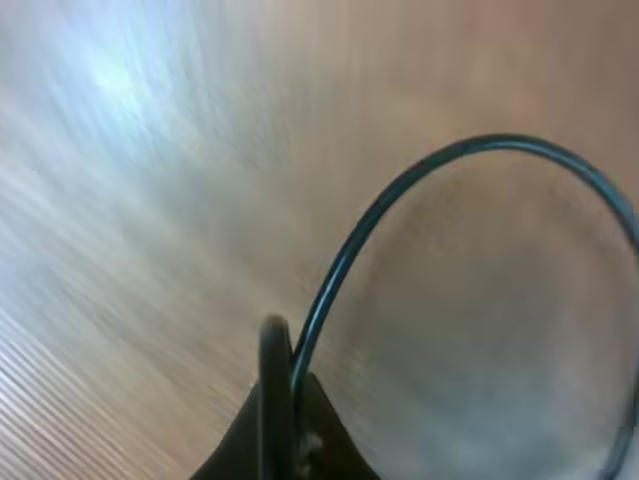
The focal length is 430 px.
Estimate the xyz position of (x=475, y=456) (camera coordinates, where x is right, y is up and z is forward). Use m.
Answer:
(0.043, -0.060, 0.121)

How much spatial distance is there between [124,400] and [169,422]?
0.043 ft

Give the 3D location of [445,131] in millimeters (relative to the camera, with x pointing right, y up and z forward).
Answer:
(32, 28, 114)

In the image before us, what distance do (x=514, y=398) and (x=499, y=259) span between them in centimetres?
3.9

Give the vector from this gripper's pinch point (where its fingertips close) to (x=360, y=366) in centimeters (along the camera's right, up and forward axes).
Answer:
(1.7, 0.0, 2.1)

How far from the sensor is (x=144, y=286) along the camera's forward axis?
108mm

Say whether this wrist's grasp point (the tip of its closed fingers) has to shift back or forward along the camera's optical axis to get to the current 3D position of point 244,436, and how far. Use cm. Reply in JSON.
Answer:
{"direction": "back", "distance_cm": 3.1}

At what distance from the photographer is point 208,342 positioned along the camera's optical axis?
0.364 ft

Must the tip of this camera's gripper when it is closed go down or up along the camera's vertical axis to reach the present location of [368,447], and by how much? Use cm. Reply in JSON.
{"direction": "down", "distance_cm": 2.2}

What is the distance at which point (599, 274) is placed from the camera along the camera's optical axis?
0.399 feet

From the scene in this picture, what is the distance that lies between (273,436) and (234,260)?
5.3 cm

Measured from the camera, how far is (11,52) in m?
0.100

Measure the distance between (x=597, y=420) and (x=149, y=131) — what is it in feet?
0.474

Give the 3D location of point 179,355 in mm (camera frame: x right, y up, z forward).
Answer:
(-37, -30, 110)

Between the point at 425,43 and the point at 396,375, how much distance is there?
8.7 centimetres

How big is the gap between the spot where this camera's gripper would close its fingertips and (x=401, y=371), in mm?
36

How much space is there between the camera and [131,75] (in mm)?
104

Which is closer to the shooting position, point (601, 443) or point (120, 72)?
point (120, 72)

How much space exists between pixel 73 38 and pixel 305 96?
0.059 meters

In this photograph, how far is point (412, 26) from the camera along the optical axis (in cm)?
11.1

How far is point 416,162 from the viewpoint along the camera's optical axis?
114 mm

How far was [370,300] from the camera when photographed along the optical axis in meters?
0.115

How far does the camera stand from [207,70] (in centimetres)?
10.6
